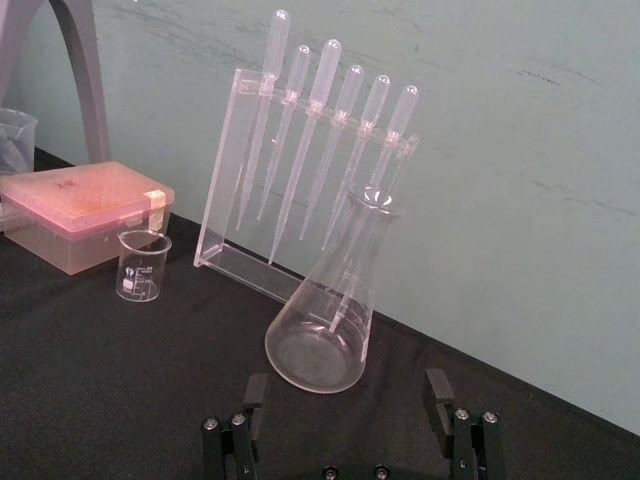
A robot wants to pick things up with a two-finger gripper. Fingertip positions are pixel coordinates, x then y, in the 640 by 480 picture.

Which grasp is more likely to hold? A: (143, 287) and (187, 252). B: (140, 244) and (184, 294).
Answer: B

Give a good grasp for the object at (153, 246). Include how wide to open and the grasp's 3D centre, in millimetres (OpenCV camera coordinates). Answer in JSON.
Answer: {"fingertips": [[100, 267], [179, 274]], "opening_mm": 61, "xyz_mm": [-153, 21, 329]}

